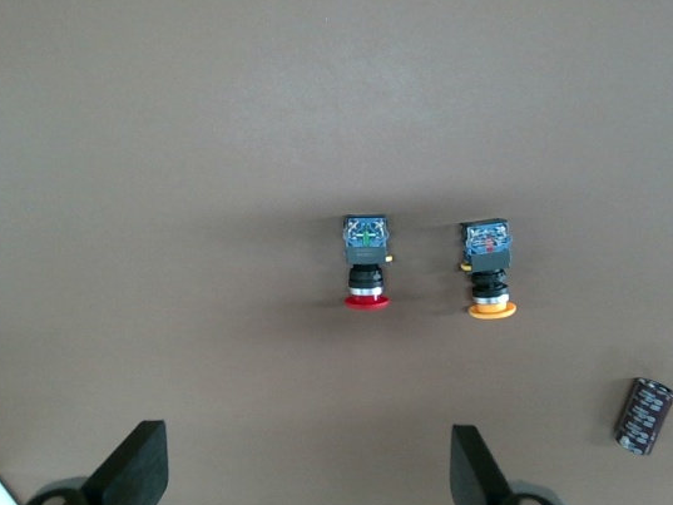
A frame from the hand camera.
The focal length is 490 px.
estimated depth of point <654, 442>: 41.4 centimetres
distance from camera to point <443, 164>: 40.1 centimetres
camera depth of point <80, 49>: 39.7 centimetres
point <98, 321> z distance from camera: 44.7 centimetres
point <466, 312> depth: 42.7 centimetres
